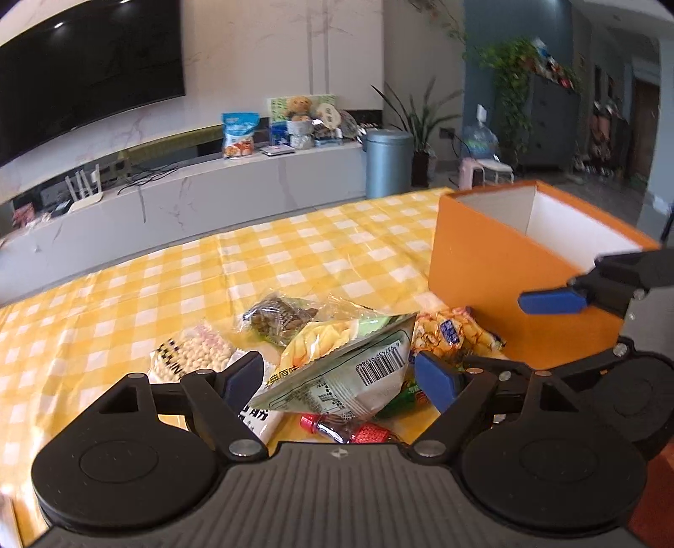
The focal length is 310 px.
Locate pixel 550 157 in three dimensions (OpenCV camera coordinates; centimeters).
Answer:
(195.7, -115.5, 225.7)

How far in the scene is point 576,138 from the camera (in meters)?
2.37

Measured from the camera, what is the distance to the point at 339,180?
1596 millimetres

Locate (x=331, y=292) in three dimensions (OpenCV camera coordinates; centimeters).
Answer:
(-0.9, 1.2, 34.8)

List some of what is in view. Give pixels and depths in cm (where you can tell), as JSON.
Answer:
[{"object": "green packet", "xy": [407, 393]}, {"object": "barcoded packet", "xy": [337, 371], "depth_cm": 15.5}]

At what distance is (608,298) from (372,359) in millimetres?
141

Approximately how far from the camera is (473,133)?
1957mm

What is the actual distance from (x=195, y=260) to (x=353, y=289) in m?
0.23

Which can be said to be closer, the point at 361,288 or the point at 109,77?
the point at 361,288

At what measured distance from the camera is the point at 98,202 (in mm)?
1095

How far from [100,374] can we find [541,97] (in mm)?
2974

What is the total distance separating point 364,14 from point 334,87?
1.772 ft

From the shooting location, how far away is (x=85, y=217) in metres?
1.07

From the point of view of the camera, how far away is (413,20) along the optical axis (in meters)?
1.47

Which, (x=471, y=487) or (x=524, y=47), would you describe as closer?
(x=471, y=487)

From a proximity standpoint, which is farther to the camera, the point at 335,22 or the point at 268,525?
the point at 335,22

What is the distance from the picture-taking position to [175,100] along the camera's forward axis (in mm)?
1217

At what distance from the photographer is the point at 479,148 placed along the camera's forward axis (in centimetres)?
193.8
